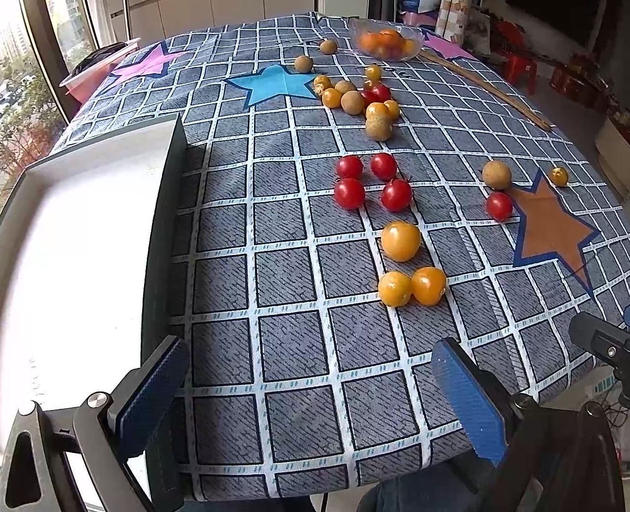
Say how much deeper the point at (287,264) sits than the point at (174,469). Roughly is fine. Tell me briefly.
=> 7 cm behind.
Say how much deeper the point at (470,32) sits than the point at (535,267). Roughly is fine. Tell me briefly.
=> 117 cm behind.
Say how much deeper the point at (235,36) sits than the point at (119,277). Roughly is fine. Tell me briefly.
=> 28 cm behind.
